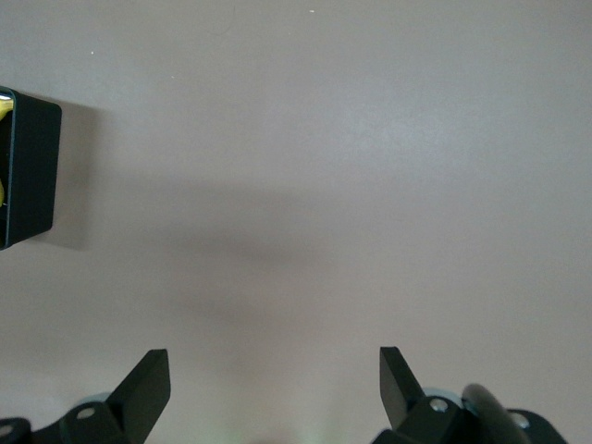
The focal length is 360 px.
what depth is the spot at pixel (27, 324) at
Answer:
about 682 mm
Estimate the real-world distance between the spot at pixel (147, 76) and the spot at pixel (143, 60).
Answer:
about 25 mm
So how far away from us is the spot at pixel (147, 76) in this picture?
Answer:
about 577 mm
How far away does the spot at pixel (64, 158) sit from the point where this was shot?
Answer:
about 614 mm
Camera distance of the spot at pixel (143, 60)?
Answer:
about 573 mm
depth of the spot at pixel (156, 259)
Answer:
about 634 mm
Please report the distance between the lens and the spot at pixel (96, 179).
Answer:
about 617 mm
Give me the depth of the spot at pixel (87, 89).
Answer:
about 589 mm
